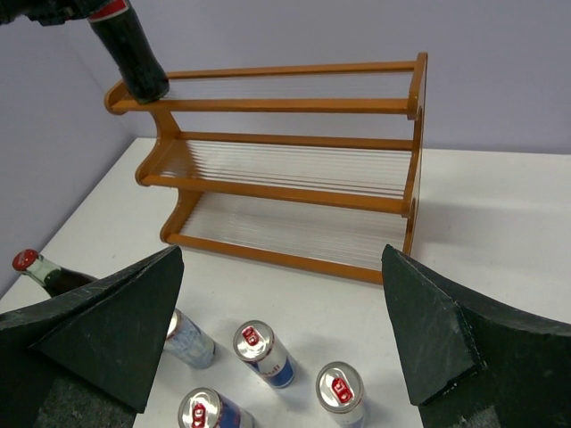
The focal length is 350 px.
Input: Need the left-right offset of the slim can @ (205, 409) wrt the fingertips. Roughly is fine.
Output: left 9 cm
